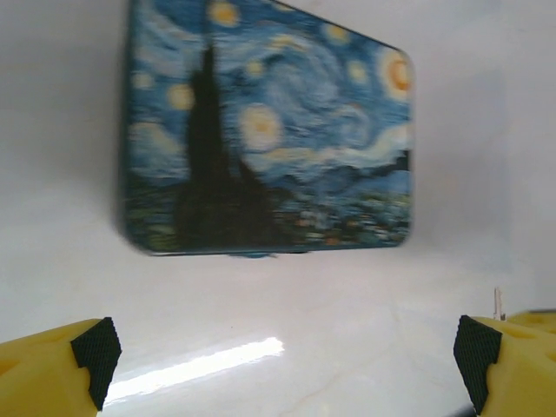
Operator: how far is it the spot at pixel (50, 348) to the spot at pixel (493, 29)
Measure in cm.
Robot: about 54.0 cm
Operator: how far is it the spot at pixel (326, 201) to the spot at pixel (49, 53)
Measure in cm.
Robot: about 17.2 cm
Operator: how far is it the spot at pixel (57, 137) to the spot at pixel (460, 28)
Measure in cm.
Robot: about 42.2 cm
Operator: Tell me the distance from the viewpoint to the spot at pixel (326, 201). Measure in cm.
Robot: about 18.7 cm
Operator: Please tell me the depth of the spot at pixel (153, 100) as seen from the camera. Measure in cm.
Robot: about 14.2 cm
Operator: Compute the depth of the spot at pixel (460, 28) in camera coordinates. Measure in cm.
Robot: about 38.8 cm
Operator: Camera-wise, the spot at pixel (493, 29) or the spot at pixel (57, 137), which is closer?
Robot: the spot at pixel (57, 137)
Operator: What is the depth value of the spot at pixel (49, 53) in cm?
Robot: about 18.6 cm
